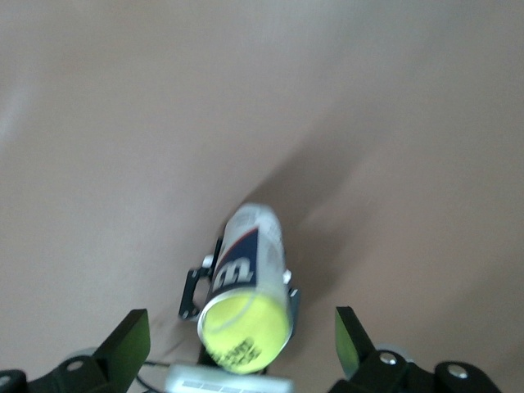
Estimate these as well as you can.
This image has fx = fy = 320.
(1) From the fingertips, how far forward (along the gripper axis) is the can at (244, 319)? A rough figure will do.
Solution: around 3 inches
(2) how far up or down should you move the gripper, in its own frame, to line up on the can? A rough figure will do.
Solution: down 2 inches
